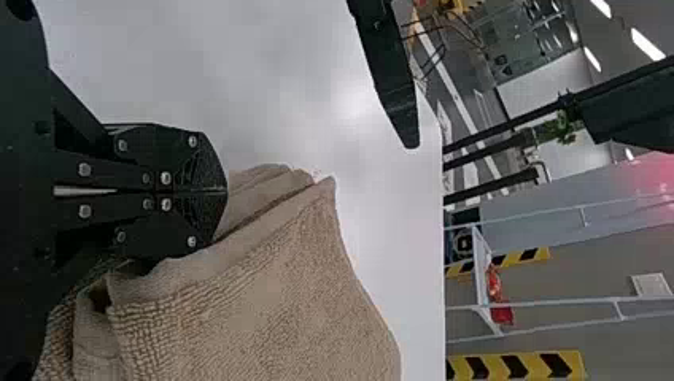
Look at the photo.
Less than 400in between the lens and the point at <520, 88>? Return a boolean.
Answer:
True
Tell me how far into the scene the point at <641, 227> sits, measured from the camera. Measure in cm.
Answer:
183.8cm.
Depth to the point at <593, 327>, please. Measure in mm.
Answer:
1638mm.
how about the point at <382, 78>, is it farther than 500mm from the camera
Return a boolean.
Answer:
False
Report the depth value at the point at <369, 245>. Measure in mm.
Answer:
378mm.
